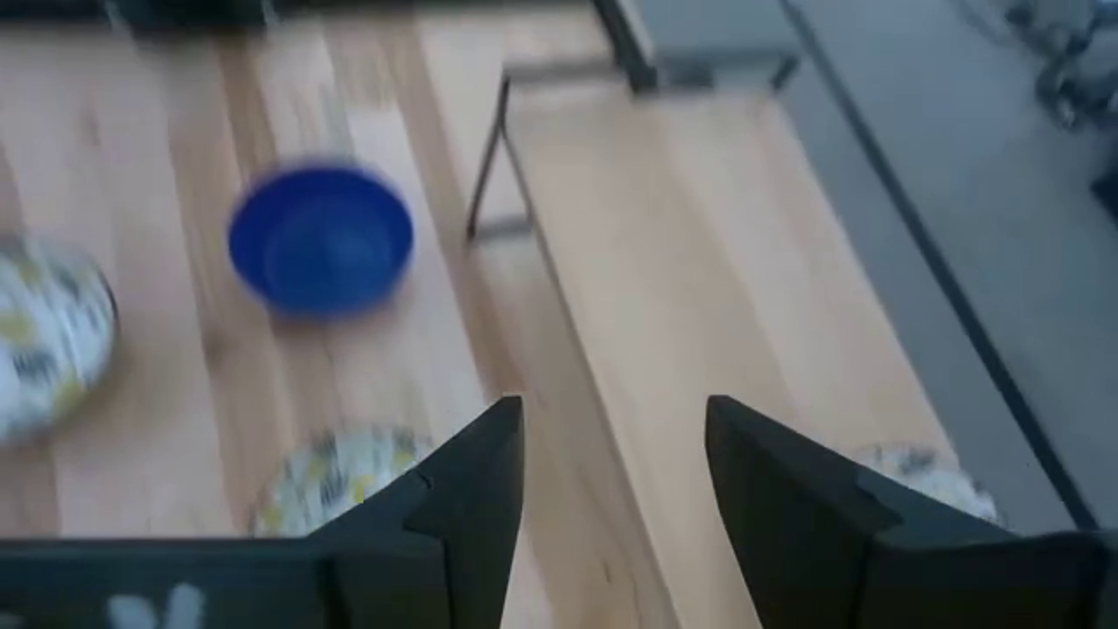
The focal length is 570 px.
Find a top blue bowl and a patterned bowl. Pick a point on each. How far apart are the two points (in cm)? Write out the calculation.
Top blue bowl: pixel (320, 229), depth ≈ 43.6 cm
Patterned bowl: pixel (56, 296), depth ≈ 35.0 cm
Gap in the image plane ≈ 14.1 cm
Depth gap = 43.6 - 35.0 = 8.6 cm
Total distance = sqrt(gap in the image plane^2 + depth gap^2) = sqrt(14.1^2 + 8.6^2) = 16.5 cm
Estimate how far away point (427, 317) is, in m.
0.43
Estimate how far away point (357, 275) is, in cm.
43.0
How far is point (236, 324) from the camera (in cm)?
39.8
